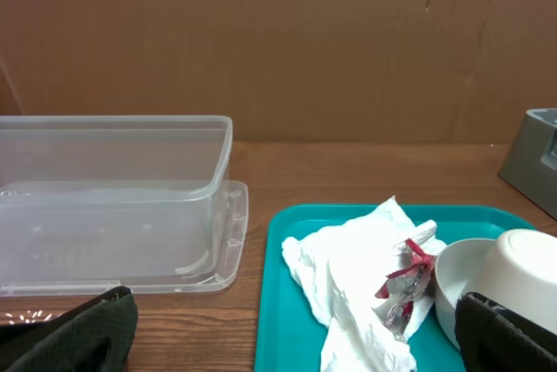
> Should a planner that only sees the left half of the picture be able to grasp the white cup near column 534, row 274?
No
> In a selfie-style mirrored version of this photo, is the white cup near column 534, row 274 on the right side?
No
